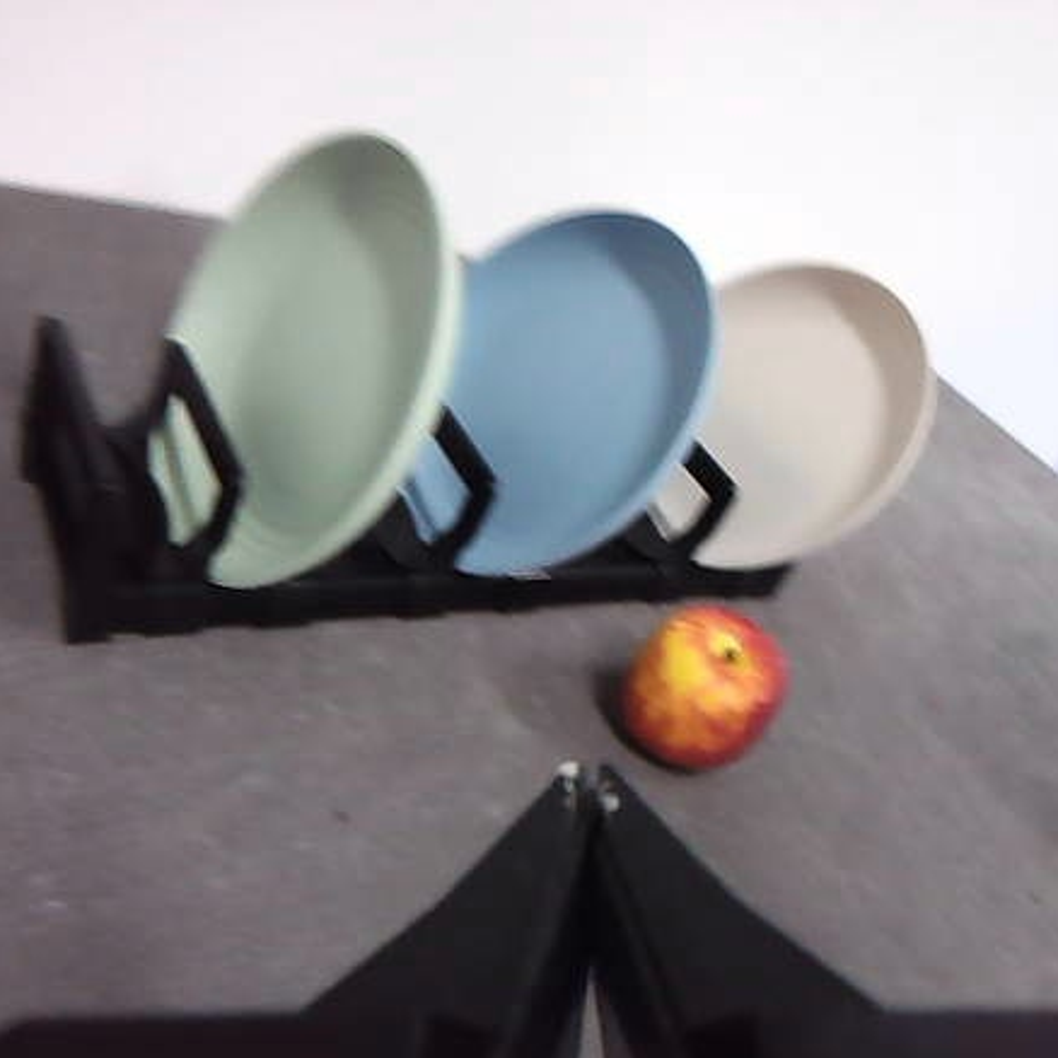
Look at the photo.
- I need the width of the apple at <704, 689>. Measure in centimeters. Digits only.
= 6.4
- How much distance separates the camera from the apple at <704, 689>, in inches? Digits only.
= 18.7
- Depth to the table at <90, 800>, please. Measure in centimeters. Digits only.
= 38.5
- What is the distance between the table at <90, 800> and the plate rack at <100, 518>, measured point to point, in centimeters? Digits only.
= 10.3
